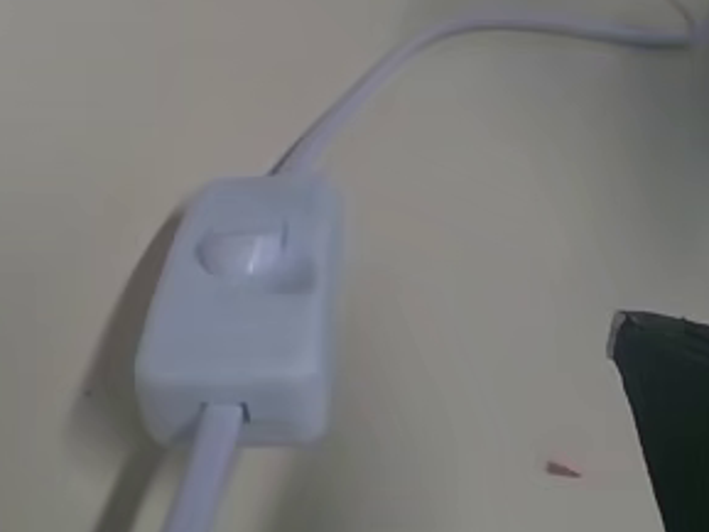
Quick one: depth of pixel (320,153)? [centimeters] Digits only.
20.4

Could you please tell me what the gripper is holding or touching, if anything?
The gripper does not appear to be holding or touching anything.

How far from pixel (143,229) is pixel (320,153)? [centimeters] Digits only.
4.8

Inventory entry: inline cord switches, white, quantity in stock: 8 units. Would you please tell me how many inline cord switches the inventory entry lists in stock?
The inventory entry lists 8 units in stock.

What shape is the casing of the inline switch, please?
A rounded rectangular box

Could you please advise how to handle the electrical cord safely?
Avoid pulling or sharply bending the cord, and unplug it before moving it.

